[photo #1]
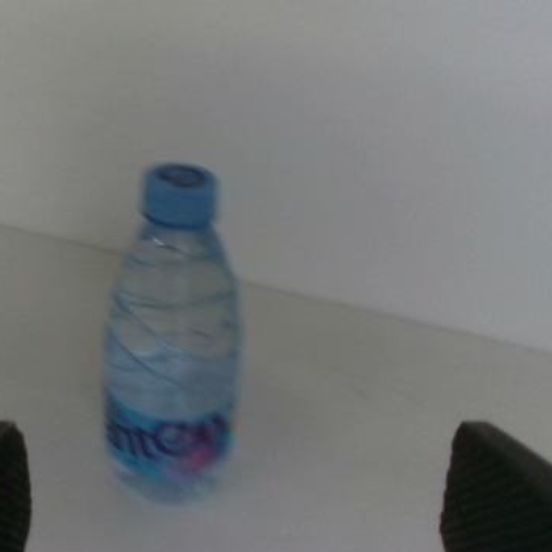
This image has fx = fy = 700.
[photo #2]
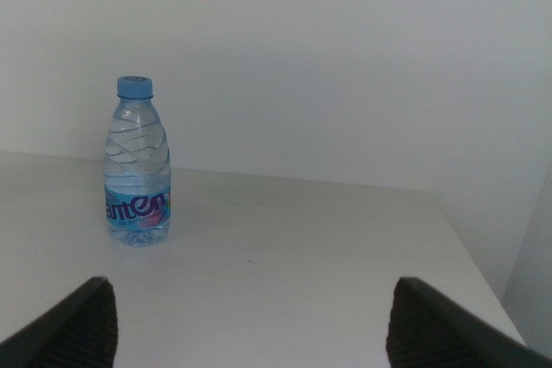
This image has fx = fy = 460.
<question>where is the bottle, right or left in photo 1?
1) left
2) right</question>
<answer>1) left</answer>
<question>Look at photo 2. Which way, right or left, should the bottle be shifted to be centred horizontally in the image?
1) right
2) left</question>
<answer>1) right</answer>
